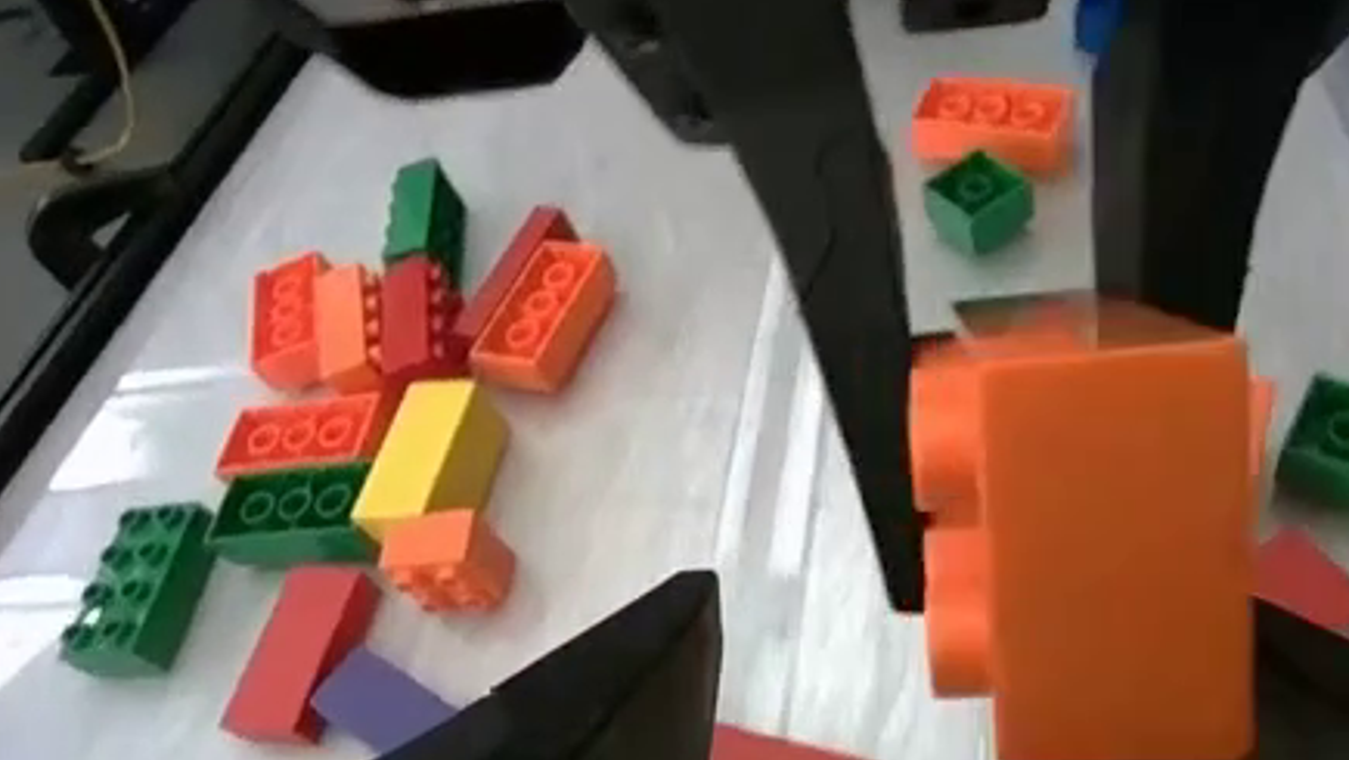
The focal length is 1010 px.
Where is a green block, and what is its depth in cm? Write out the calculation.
Pixel: (141, 597)
Endpoints: (104, 674), (189, 505)
Size in pixels = sqrt((189 - 104)^2 + (674 - 505)^2) = 189 px
Real size: about 6.6 cm
Depth = focal length * real size / size in pixels = 1010 * 6.6 / 189 = 35.3 cm
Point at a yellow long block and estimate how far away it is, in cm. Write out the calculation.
Pixel: (445, 448)
Endpoints: (385, 444), (487, 488)
Size in pixels = sqrt((487 - 385)^2 + (488 - 444)^2) = 111 px
Real size: about 3.9 cm
Depth = focal length * real size / size in pixels = 1010 * 3.9 / 111 = 35.5 cm
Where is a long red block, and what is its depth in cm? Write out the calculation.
Pixel: (320, 621)
Endpoints: (265, 740), (340, 570)
Size in pixels = sqrt((340 - 265)^2 + (740 - 570)^2) = 186 px
Real size: about 6.0 cm
Depth = focal length * real size / size in pixels = 1010 * 6.0 / 186 = 32.6 cm
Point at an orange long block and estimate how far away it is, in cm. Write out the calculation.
Pixel: (1009, 116)
Endpoints: (913, 118), (1070, 132)
Size in pixels = sqrt((1070 - 913)^2 + (132 - 118)^2) = 158 px
Real size: about 6.8 cm
Depth = focal length * real size / size in pixels = 1010 * 6.8 / 158 = 43.5 cm
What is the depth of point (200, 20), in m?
2.568
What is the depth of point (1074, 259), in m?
0.393
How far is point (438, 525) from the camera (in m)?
0.339
